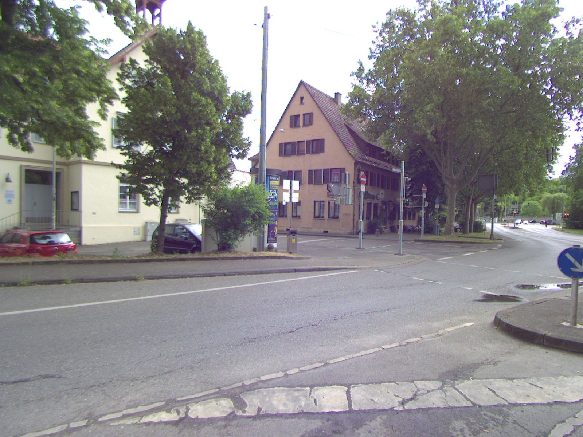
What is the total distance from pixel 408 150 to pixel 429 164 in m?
2.55

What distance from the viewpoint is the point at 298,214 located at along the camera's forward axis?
117 ft

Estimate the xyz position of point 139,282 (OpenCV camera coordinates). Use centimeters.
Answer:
(-319, 129, 778)

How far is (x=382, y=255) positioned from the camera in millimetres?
14416

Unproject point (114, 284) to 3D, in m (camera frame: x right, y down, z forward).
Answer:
(-3.58, 1.29, 7.53)

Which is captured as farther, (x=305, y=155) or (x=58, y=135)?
(x=305, y=155)

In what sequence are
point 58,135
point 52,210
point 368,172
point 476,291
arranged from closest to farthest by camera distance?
point 476,291 < point 58,135 < point 52,210 < point 368,172

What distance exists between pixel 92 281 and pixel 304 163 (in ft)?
94.2

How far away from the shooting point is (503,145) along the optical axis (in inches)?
1500

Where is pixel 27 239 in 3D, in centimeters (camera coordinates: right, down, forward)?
(-888, 67, 1271)

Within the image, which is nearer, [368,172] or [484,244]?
[484,244]

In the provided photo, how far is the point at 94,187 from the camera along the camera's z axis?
21.6m

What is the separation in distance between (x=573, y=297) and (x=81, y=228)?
22.7m

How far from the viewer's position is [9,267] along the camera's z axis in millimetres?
8515

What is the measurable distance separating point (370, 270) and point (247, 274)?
3.61m

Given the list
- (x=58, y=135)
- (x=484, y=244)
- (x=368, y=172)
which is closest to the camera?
(x=58, y=135)

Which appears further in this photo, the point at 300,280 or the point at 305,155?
the point at 305,155

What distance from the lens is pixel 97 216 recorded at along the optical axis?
21.8 meters

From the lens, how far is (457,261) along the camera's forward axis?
42.3 feet

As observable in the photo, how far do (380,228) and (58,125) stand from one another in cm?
2722

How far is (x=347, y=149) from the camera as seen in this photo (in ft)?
106

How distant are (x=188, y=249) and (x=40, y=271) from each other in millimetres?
4963

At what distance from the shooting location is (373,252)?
15.9 metres
